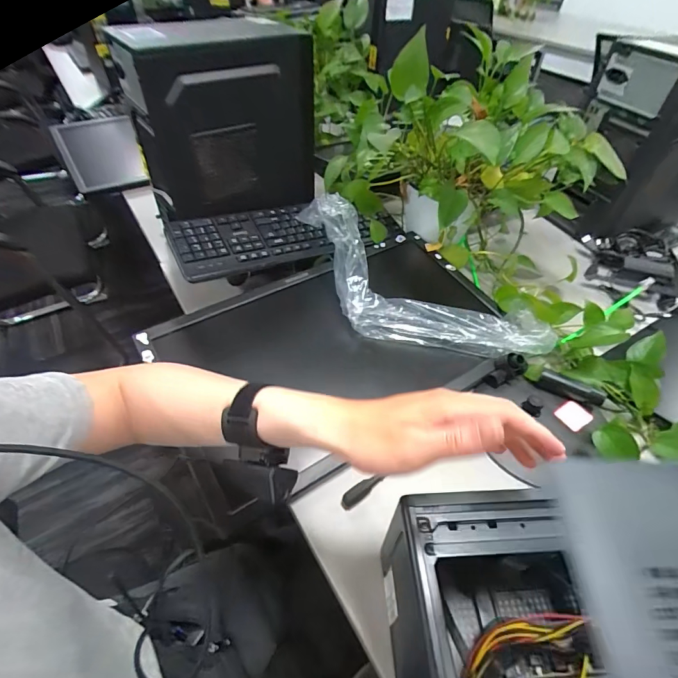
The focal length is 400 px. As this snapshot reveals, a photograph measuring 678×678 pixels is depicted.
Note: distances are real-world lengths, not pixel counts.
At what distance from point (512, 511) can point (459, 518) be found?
4.5cm

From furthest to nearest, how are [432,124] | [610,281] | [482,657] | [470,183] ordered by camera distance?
[610,281], [470,183], [432,124], [482,657]

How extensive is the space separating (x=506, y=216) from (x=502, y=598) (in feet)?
2.562

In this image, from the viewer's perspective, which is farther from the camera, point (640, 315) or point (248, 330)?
point (640, 315)

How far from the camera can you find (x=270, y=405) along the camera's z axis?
32.9cm

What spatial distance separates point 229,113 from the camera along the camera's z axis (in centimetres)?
65.9

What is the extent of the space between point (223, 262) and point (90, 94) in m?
1.472

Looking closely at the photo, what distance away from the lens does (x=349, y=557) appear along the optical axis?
1.486ft

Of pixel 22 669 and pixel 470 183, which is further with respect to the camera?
pixel 470 183

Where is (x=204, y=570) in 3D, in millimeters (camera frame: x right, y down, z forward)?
(-197, 339, 585)

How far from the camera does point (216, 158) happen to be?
676 mm

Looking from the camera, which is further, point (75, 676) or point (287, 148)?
point (287, 148)

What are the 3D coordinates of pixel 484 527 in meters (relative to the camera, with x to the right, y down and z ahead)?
(0.119, 0.154, 0.324)

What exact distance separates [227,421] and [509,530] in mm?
249

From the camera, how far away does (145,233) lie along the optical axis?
877 millimetres

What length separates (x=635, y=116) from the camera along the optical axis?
2.467 ft

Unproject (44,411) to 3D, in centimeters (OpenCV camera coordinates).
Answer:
(-23.1, 5.7, 31.2)

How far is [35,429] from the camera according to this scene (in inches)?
11.97

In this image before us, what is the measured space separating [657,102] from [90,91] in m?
1.845

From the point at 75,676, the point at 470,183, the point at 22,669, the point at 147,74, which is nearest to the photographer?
the point at 22,669

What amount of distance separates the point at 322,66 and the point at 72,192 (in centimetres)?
168.0

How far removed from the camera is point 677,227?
36.08 inches

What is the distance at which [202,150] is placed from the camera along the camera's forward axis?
2.139 ft
